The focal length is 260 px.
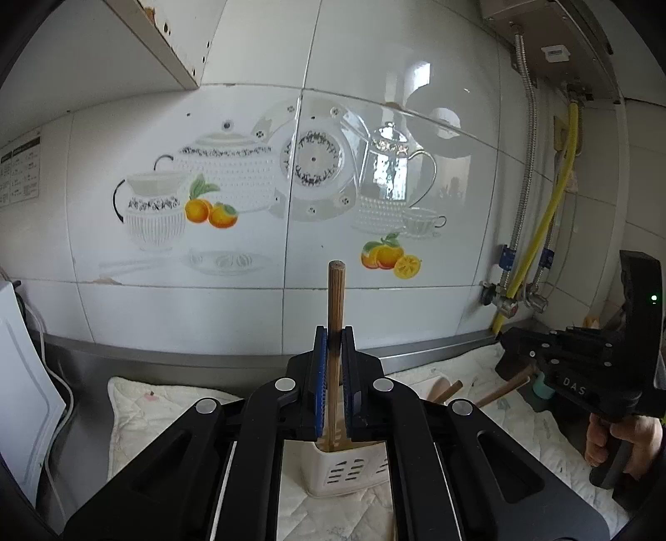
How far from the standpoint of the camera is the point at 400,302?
391mm

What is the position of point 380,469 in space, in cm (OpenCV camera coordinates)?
(5.4, 24.2, 23.7)

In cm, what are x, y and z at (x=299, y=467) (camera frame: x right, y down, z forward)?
(-5.1, 27.9, 27.9)

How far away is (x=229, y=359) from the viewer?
0.333m

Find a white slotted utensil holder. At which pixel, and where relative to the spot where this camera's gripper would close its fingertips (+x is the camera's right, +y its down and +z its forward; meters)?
(350, 470), offset (0.016, 0.187, 0.087)

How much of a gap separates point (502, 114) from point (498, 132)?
4.1 centimetres

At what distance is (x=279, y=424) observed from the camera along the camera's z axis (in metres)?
0.065

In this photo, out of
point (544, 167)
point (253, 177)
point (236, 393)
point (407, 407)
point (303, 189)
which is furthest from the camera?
point (544, 167)

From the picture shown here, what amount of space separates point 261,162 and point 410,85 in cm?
22.5

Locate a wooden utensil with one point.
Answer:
[335, 300]

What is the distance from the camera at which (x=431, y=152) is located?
316 mm

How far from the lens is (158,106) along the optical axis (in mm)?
201

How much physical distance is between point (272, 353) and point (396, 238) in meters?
0.246

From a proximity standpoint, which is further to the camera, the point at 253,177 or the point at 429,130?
the point at 429,130

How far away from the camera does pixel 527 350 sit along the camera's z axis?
0.537 feet

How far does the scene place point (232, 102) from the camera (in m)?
0.229

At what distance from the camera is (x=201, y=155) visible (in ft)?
0.792

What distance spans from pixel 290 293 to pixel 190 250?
0.141 metres

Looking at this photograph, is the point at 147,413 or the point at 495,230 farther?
the point at 495,230
